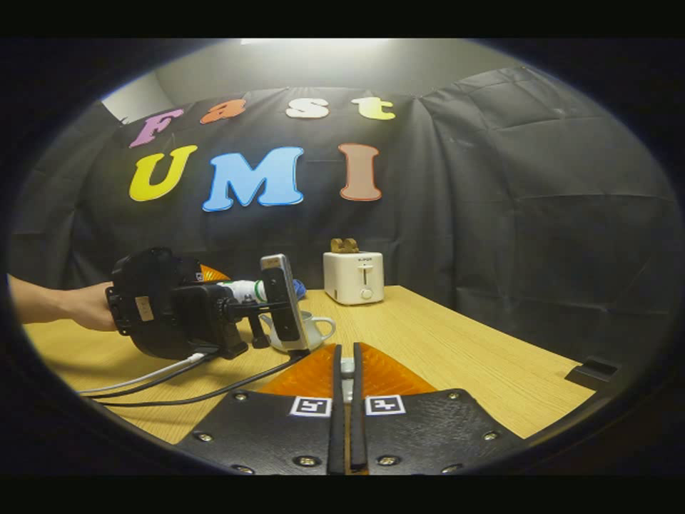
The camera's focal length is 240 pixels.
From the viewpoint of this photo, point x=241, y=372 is 25 centimeters away.
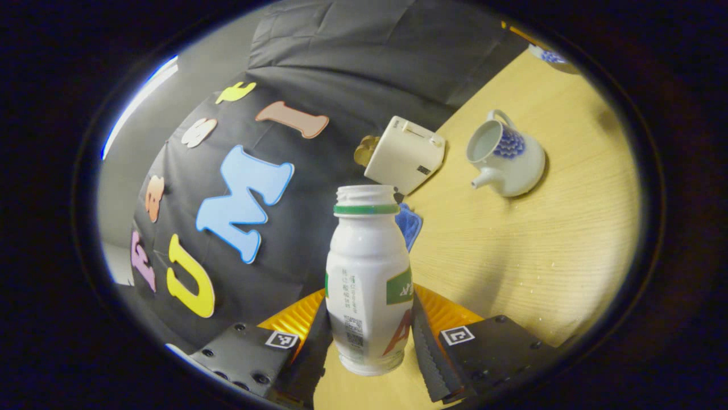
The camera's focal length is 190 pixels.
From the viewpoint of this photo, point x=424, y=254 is 31 centimeters away.
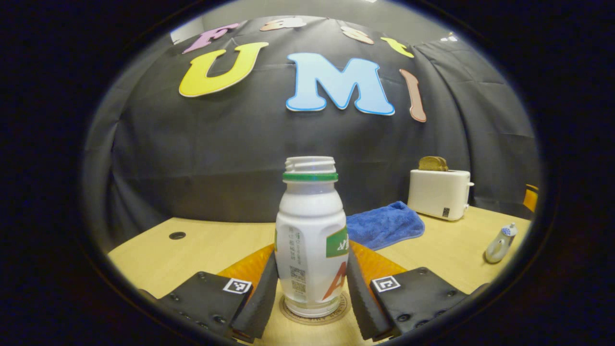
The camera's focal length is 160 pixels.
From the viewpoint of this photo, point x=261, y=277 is 8 centimeters away.
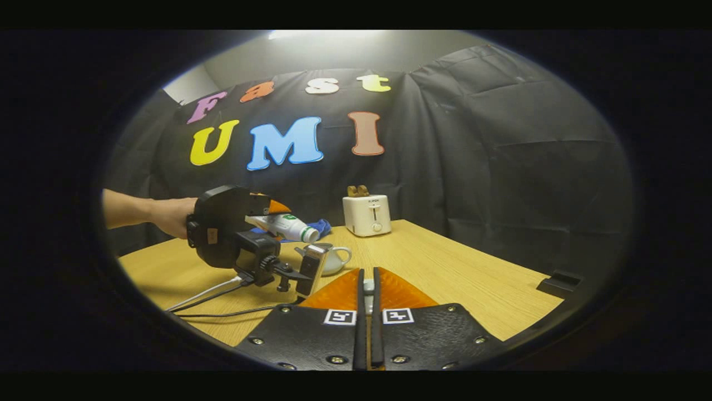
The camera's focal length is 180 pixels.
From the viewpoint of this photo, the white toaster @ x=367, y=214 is 58 centimeters away.
